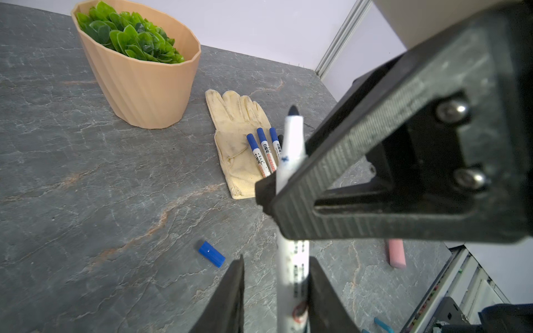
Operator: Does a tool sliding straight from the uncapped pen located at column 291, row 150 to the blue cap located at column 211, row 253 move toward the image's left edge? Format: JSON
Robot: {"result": "yes"}
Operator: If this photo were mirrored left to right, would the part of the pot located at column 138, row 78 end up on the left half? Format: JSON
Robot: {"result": "no"}
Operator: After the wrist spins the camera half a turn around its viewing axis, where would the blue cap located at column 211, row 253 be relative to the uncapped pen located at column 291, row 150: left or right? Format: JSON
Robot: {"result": "right"}
